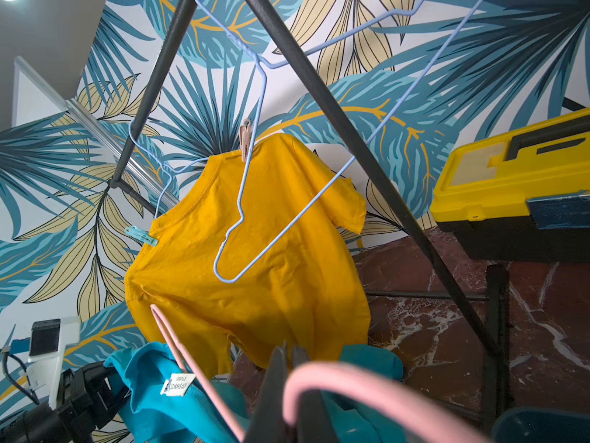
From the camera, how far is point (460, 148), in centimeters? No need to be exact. 52 cm
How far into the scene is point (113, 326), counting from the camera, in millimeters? 703 mm
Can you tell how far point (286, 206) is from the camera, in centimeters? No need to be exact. 51 cm
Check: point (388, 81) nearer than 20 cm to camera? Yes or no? no
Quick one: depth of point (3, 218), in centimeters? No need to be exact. 60 cm
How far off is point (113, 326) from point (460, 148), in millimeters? 978 mm
